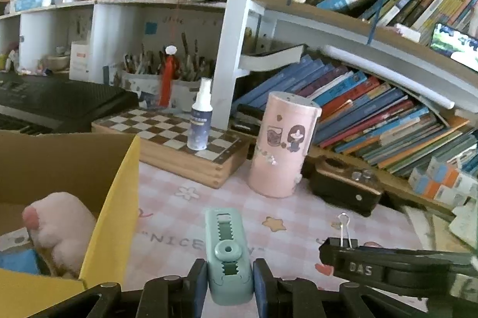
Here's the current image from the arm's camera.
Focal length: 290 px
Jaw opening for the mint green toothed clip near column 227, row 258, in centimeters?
Around 2.0cm.

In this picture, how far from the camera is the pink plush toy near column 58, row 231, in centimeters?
Around 23.4cm.

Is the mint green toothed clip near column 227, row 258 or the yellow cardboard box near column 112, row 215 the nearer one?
The mint green toothed clip.

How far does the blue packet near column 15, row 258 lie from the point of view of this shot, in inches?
Around 8.2in.

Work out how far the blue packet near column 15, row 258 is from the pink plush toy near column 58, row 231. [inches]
Around 2.1in.

